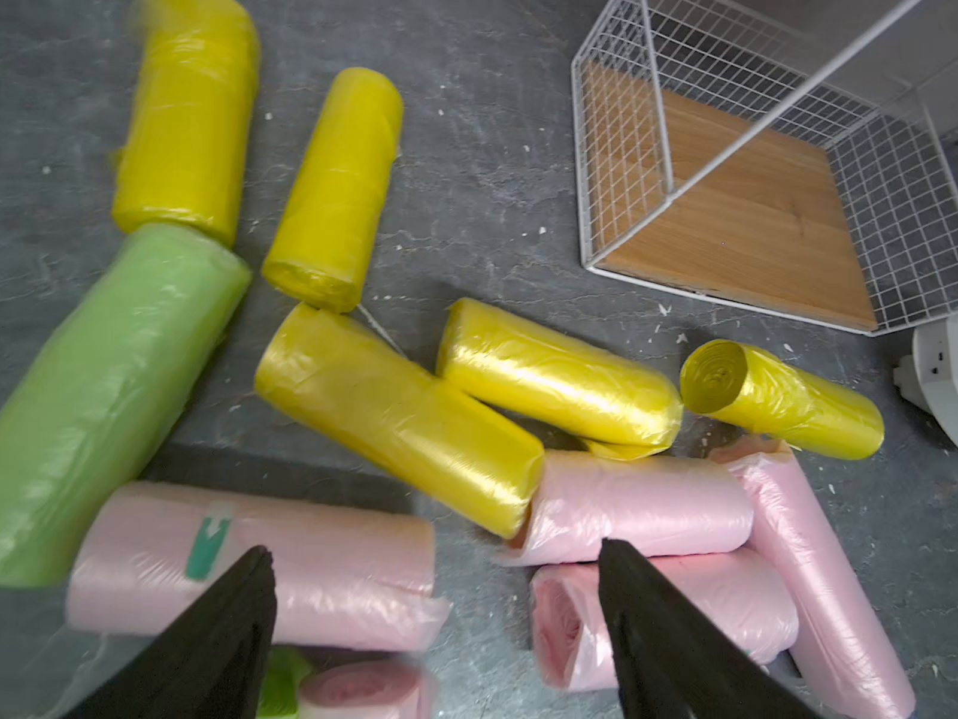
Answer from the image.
Once the picture is rotated 180 degrees, which would have the smaller top-origin y pixel value, the pale pink roll at (330, 561) or the dull green roll at (82, 405)? Answer: the pale pink roll
Suppose an object were set at the exact midpoint of the dull green roll at (82, 405) and the pale pink roll at (330, 561). Would it show up right of the dull green roll at (82, 405) in the image? Answer: yes
